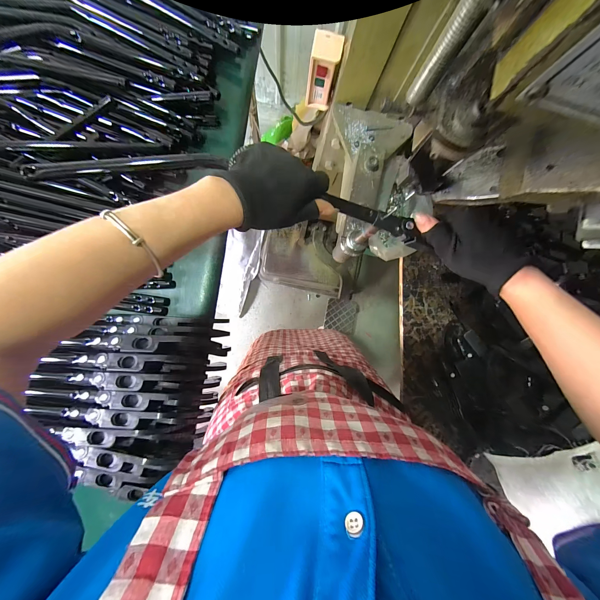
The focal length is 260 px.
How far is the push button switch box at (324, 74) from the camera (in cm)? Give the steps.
Edges: (331, 31), (315, 108)
Actual span ≈ 14.1 cm
Span in the image = √((331 - 315)² + (108 - 31)²) = 79 px
Distance from the camera = focal length × actual span / span in the image = 260 × 14.1 / 79 = 46.4 cm
